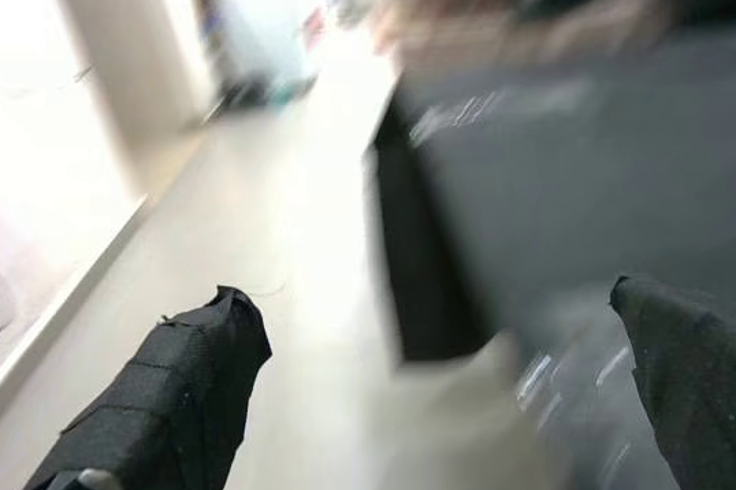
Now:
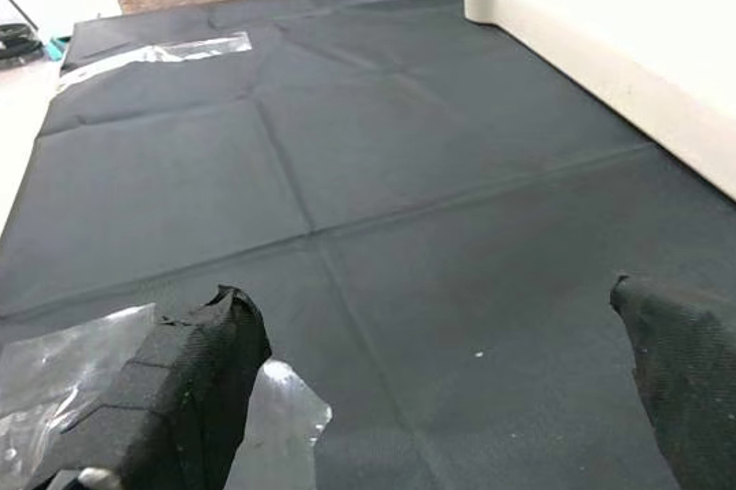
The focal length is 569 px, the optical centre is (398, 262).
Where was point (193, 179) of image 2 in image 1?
[618, 211]
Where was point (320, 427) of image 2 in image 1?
out of view
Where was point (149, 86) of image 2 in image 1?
[516, 127]
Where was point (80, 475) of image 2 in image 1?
on the gripper
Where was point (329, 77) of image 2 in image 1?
[692, 126]
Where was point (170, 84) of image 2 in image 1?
[533, 126]
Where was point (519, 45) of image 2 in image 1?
out of view
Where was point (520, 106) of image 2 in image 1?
out of view
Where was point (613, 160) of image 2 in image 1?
out of view
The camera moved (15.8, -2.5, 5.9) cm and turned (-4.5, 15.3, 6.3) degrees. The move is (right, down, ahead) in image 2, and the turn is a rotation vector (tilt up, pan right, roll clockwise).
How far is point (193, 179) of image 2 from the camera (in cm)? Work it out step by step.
Same point in image 1: (618, 211)
Lens distortion: small
With the camera's turn undone = (618, 211) rotated by (4.5, -15.3, -6.3) degrees = (449, 155)
Shift in x = 449 - 193 = 256 px
Pixels from centre = 449 - 398 = 51 px
Depth = (focal length * move right - pixels from centre * move ahead) / shift = (569 * 15.8 - 51 * 5.9) / 256 = (8990.2 - 300.9) / 256 = 8689.3 / 256 = 33.9 cm
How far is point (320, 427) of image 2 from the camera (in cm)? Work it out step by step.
Same point in image 1: out of view, so can't triangulate
Estimated depth ~ 19.1 cm
